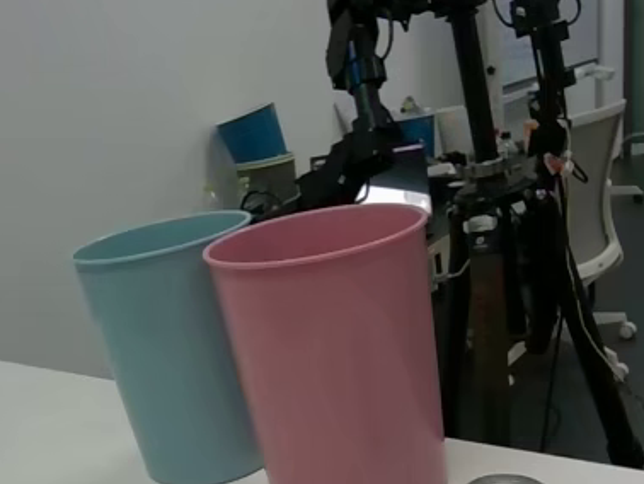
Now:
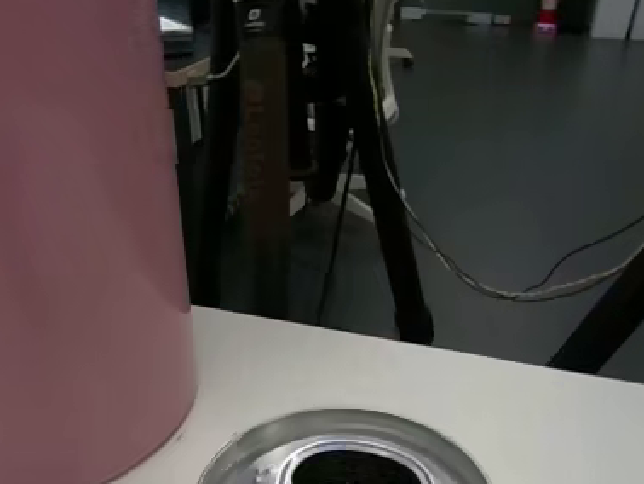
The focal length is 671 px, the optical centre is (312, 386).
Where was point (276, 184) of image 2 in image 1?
[498, 350]
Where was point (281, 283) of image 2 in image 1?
[504, 421]
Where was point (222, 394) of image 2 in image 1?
out of view
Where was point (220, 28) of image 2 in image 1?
[456, 242]
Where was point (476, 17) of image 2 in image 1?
out of view
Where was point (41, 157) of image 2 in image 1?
[388, 378]
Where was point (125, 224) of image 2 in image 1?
[418, 401]
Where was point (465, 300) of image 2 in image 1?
out of view
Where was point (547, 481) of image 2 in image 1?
out of view
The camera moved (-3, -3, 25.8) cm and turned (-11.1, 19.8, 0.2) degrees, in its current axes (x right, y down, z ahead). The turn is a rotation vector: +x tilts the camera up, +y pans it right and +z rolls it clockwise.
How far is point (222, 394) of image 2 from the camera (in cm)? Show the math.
Match in image 1: out of view, so can't triangulate
Depth ≈ 30.4 cm
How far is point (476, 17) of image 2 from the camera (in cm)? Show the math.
Match in image 1: out of view, so can't triangulate
Depth ≈ 613.9 cm
